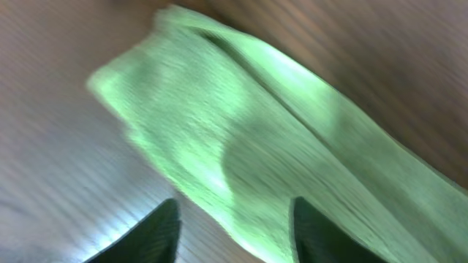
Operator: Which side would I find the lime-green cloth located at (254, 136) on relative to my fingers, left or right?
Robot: right
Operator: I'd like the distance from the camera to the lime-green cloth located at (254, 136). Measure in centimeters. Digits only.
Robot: 17.7
